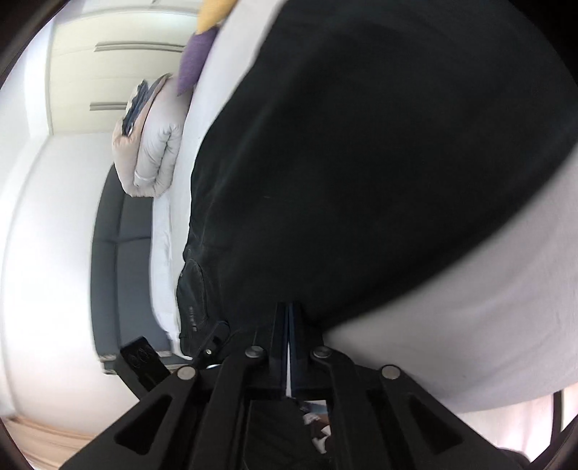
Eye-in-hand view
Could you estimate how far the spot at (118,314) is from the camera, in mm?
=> About 1153 millimeters.
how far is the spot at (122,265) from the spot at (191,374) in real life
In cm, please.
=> My estimate is 174.8 centimeters.
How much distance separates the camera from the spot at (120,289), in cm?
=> It's 124.1 centimeters away.
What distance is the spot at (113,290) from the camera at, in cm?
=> Close to 120.7 centimeters.
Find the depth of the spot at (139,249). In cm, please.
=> It's roughly 144.7 centimeters from the lens.
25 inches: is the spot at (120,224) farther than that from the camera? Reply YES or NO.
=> YES
